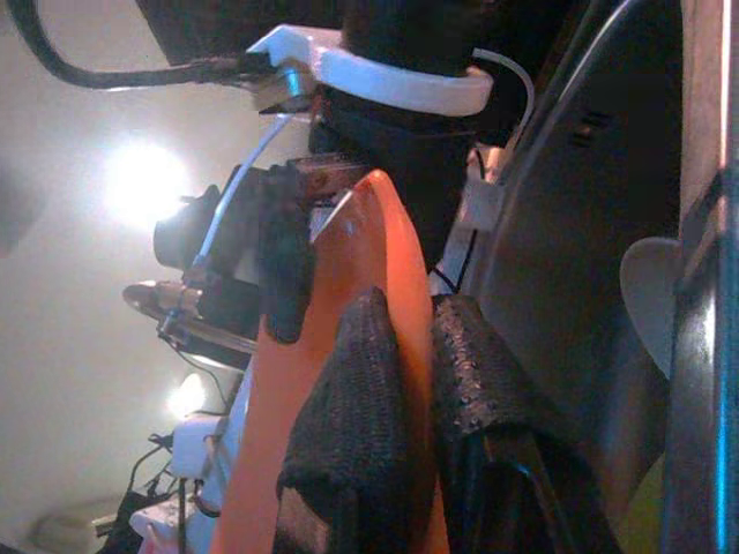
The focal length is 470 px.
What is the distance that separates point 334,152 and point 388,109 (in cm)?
2.5

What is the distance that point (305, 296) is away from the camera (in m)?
0.16

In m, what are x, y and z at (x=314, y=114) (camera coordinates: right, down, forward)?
(-0.022, -0.059, 0.170)

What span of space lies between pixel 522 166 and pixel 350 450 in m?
0.45

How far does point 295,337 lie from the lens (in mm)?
168

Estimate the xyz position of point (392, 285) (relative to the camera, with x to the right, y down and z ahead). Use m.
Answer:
(0.003, 0.002, 0.087)

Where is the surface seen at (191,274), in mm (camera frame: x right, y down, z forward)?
(-152, -3, 386)

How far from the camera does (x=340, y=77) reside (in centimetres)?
14.7

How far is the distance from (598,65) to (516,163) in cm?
15.9

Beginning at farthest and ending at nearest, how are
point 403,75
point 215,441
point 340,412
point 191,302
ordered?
1. point 215,441
2. point 191,302
3. point 403,75
4. point 340,412

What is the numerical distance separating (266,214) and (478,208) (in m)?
0.41

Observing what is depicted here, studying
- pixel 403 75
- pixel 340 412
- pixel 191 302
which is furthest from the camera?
pixel 191 302

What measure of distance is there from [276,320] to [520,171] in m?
0.38

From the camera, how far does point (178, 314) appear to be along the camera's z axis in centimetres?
38.4

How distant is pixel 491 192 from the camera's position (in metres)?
0.53

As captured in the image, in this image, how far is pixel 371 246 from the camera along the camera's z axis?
0.435ft

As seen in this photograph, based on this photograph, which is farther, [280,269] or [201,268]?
[201,268]

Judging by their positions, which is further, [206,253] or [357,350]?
[206,253]

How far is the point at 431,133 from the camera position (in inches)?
6.02

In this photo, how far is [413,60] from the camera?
0.460ft

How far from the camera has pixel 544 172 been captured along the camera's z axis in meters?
0.45

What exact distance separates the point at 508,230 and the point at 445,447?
1.547 feet

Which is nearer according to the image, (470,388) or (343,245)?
(470,388)
